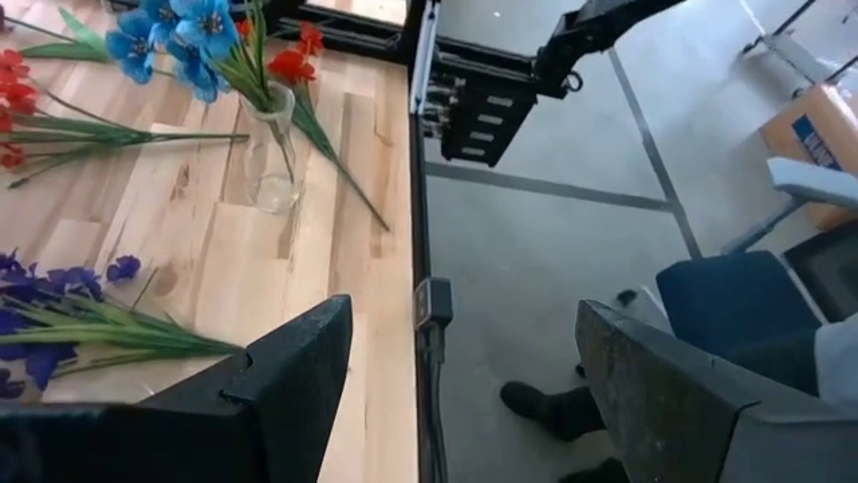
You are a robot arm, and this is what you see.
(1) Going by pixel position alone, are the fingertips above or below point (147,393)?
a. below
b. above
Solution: b
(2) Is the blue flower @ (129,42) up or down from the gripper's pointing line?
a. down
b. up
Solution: b
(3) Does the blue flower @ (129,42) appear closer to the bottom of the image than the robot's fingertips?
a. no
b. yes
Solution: a
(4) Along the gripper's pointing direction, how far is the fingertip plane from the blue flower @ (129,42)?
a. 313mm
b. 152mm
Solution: b
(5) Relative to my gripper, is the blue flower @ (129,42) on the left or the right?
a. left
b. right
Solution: a
